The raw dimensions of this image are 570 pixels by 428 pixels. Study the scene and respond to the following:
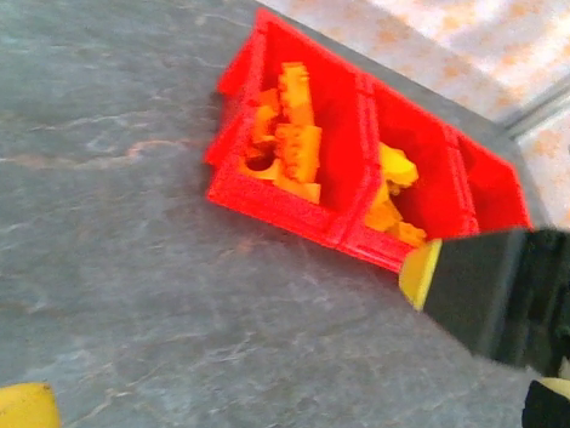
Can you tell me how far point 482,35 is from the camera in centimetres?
71.3

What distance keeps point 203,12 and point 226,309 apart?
1.080 ft

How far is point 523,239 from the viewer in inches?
8.10

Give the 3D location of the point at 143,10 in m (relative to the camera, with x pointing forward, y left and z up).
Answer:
(0.458, 0.135, 0.194)

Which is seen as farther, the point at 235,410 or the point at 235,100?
the point at 235,100

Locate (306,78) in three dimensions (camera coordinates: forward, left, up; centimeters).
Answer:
(43.3, -1.9, 12.2)

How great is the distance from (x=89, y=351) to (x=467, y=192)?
1.206 ft

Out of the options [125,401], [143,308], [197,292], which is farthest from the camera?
[197,292]

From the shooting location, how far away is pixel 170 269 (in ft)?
1.106

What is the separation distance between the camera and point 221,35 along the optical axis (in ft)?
1.662

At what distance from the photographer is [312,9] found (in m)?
0.638

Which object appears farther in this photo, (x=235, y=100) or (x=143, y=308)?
(x=235, y=100)

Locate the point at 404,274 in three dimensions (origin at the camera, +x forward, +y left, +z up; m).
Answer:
(0.249, -0.062, -0.032)

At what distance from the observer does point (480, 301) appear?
206 mm

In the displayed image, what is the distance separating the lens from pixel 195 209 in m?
0.376

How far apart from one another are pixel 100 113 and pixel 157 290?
0.487ft

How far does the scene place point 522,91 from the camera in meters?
0.826

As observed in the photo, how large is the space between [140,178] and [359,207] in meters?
0.176

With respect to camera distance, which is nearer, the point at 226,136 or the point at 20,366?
the point at 20,366

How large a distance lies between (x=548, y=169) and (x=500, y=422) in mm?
530

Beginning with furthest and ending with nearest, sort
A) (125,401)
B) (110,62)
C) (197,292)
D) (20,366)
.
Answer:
(110,62), (197,292), (125,401), (20,366)

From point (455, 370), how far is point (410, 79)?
0.445m

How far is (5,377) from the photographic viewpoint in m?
0.249
